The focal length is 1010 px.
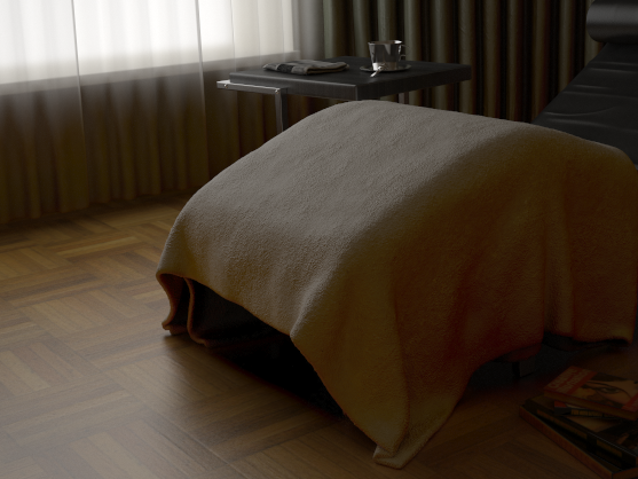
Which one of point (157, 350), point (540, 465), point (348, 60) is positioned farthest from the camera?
point (348, 60)

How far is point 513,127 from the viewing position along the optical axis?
6.59ft

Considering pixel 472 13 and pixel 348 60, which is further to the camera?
pixel 472 13

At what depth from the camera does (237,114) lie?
3697mm

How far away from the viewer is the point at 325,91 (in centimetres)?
270

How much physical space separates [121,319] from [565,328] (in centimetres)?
108

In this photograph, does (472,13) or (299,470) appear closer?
(299,470)

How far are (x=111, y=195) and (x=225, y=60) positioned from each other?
0.64 meters

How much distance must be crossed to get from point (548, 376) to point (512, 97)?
1.89m

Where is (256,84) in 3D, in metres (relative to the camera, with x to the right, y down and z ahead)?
(-0.18, -0.45, 2.90)

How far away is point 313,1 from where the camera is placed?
3826mm

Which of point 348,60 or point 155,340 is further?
point 348,60

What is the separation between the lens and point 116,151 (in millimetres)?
3494

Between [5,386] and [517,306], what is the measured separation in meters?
1.08

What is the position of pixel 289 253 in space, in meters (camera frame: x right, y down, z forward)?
(-0.06, 0.03, 1.90)

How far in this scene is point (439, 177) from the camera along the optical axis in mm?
1886

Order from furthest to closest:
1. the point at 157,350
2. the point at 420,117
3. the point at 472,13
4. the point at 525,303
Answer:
the point at 472,13
the point at 157,350
the point at 420,117
the point at 525,303

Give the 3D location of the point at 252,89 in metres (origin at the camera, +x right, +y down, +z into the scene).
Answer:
(-0.19, -0.43, 2.88)

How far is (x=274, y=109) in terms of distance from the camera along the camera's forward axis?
383cm

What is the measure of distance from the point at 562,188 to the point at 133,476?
3.28ft

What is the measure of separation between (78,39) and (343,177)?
1.67 metres

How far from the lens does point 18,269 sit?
9.60 feet

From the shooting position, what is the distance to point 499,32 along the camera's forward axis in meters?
3.71
